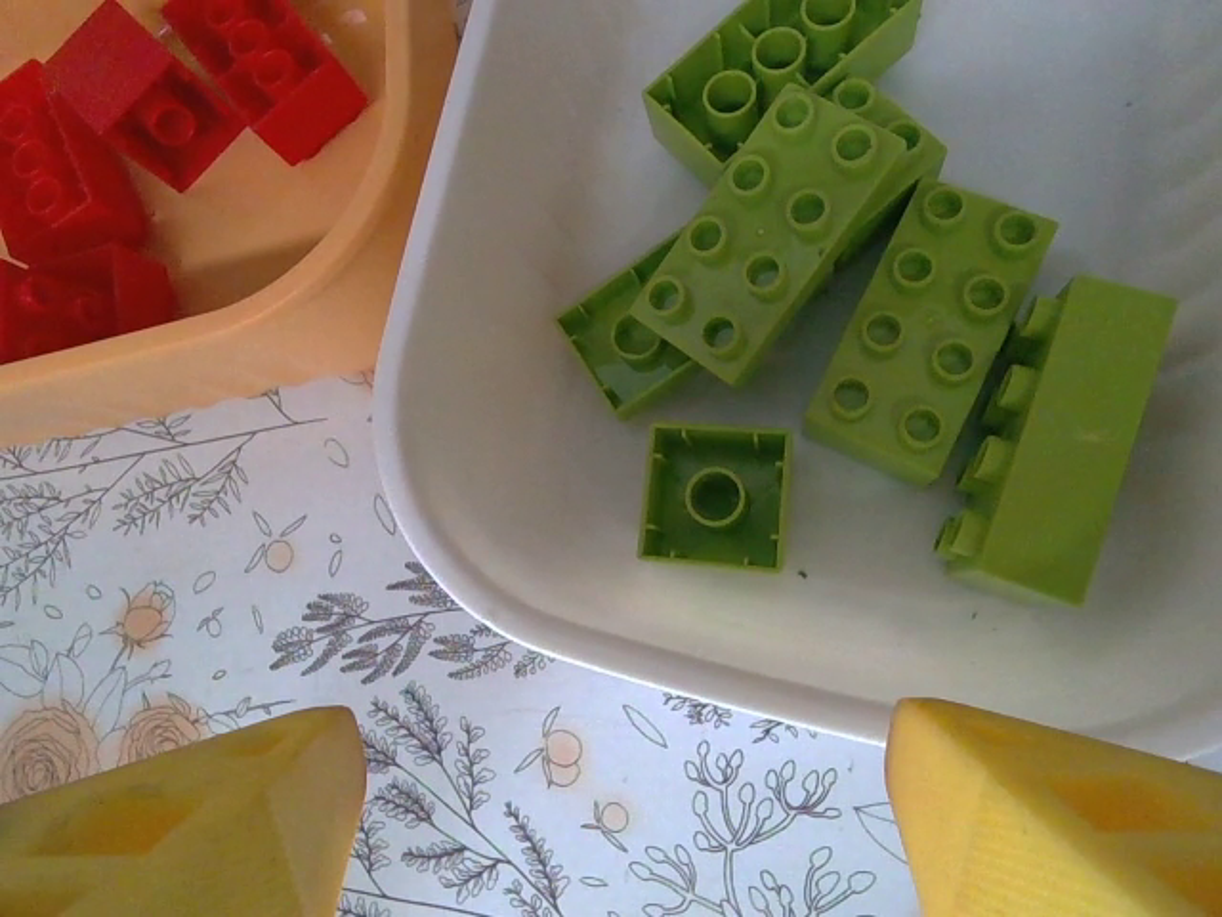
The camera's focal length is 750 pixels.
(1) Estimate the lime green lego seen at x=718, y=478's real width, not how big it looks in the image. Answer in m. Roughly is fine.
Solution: Best guess: 0.03 m.
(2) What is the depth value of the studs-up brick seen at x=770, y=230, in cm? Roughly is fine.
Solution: The studs-up brick seen at x=770, y=230 sits about 17 cm away.
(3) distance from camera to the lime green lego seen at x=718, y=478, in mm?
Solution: Roughly 168 mm from the viewpoint.
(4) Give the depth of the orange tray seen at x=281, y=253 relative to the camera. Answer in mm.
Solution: It's 230 mm away.
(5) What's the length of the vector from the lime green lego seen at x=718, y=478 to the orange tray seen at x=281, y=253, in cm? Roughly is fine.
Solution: About 16 cm.
